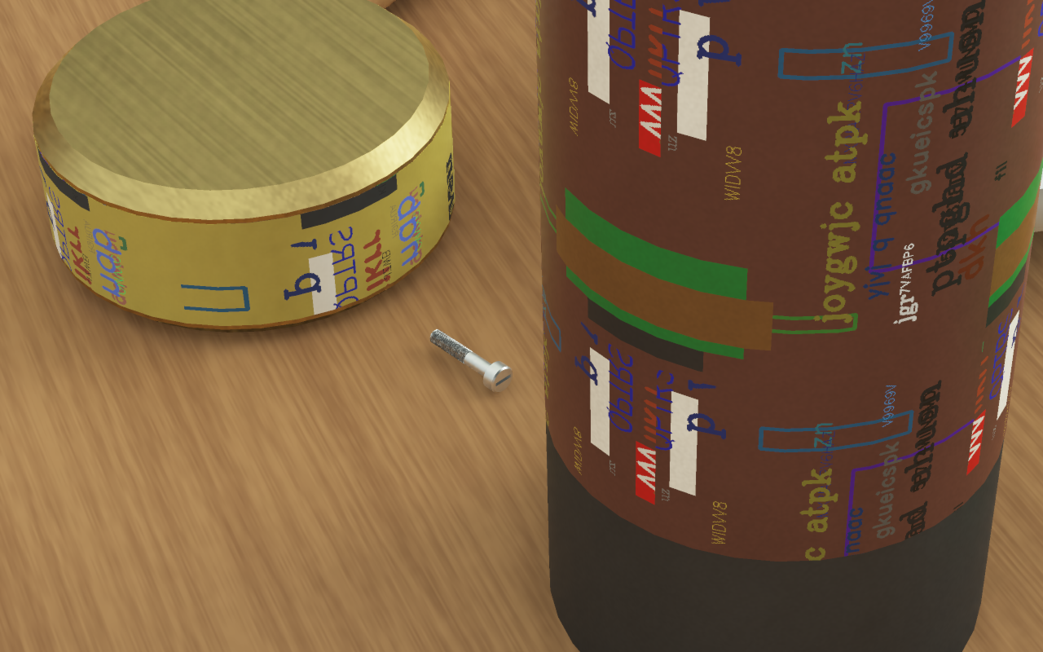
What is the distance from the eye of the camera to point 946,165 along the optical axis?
0.32 meters

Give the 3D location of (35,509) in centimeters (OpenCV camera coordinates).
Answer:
(-8.9, 3.4, 43.5)

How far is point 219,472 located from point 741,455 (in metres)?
0.13

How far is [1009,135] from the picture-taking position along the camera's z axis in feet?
1.07

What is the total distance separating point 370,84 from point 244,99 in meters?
0.03

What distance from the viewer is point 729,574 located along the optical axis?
367mm

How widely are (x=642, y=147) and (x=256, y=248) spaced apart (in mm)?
148

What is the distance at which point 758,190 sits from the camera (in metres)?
0.32

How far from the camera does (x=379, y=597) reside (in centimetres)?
41.5

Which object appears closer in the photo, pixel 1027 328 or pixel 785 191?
pixel 785 191

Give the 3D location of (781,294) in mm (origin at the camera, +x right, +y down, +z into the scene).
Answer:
(36, -4, 331)

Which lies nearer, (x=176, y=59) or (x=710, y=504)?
(x=710, y=504)

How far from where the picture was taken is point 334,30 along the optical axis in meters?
0.49

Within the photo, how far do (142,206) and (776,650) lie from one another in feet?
0.51

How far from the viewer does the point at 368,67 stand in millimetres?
483

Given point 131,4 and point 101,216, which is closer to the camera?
point 101,216

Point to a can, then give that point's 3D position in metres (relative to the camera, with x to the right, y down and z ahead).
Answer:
(246, 159), at (-0.053, -0.032, 0.459)

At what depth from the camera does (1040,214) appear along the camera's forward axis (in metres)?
0.46
